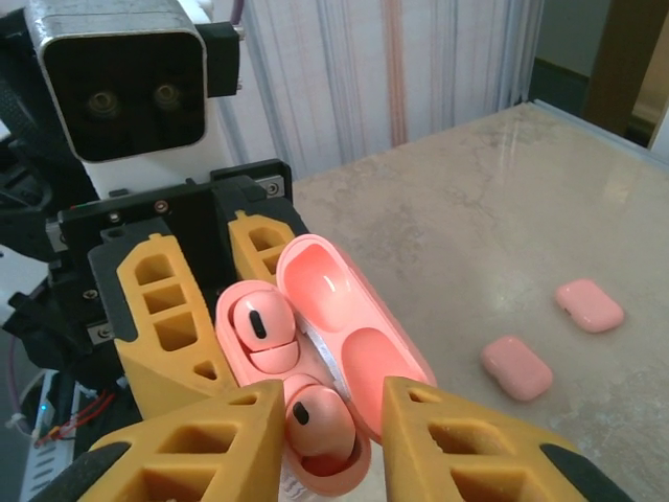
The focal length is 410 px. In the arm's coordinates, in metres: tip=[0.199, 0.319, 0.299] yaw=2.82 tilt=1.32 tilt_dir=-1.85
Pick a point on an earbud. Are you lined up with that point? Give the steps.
Earbud: at (314, 421)
Spot straight below the gripper: (335, 397)
Offset right in the picture ≈ -0.004 m
Offset up in the picture ≈ -0.006 m
Picture right, in the arm's axes = (cos(yaw), sin(yaw)) = (cos(2.82), sin(2.82)) = (-0.949, 0.316)
Picture up, in the arm's axes = (-sin(yaw), cos(yaw)) = (-0.316, -0.949)
Move = offset right × picture right + offset up × picture up = -0.004 × (-0.949, 0.316) + (-0.006) × (-0.316, -0.949) = (0.006, 0.004) m
New position = tip + move = (0.199, 0.319) + (0.006, 0.004) = (0.205, 0.323) m
Distance to move = √(0.006² + 0.004²) = 0.007 m
Lined up (within 0.02 m)? 0.007 < 0.02, so yes
